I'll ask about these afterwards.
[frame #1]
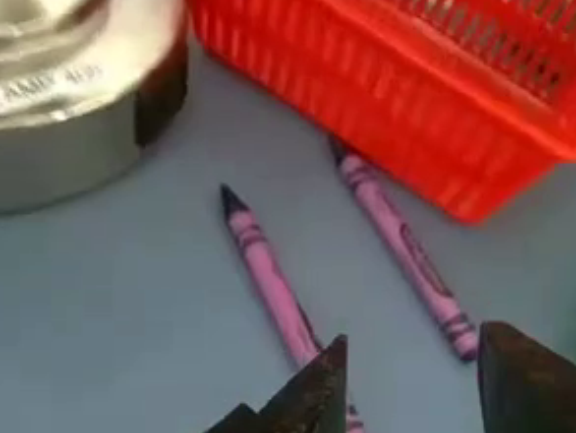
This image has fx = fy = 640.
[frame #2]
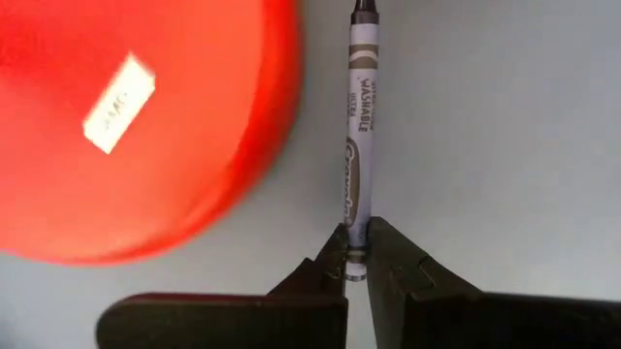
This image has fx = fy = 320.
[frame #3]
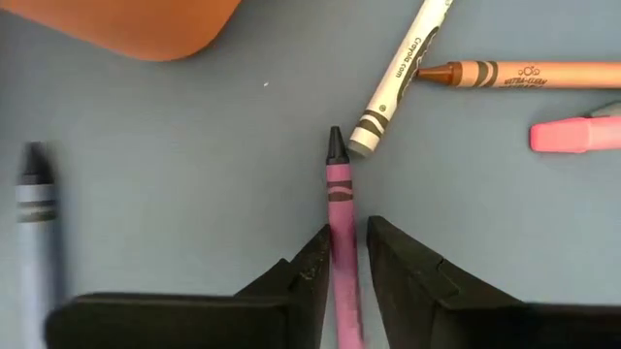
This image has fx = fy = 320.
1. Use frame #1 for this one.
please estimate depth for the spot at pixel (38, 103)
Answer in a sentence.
It's roughly 6.6 inches from the lens.
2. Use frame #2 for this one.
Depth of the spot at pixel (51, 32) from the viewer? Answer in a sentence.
I'd say 3.3 inches.
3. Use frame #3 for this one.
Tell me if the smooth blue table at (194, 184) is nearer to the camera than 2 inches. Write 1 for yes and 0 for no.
0
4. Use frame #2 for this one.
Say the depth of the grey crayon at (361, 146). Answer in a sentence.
Its depth is about 3.6 inches.
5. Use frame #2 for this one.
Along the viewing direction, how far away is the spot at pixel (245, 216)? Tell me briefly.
Looks like 4.9 inches.
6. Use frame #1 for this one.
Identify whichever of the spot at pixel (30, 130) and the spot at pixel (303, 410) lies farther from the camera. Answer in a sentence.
The spot at pixel (30, 130), it's more distant.
